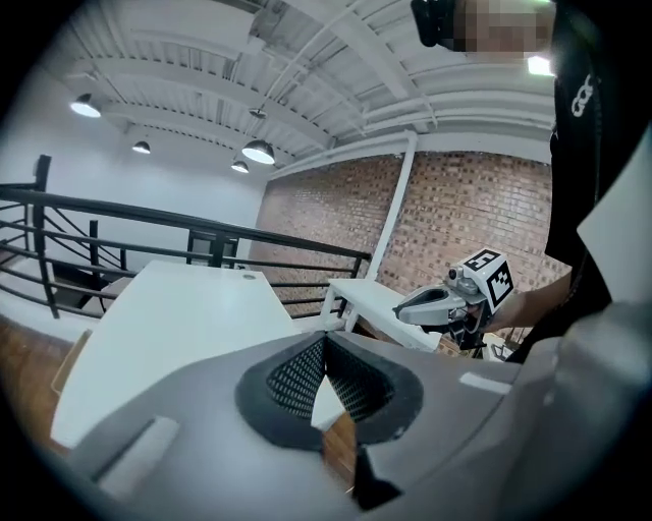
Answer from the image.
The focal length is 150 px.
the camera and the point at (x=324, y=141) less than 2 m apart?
no
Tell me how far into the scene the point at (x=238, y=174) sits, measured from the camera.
about 4.38 m
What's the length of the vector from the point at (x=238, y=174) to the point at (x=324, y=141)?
about 3.42 m
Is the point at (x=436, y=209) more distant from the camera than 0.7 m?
yes
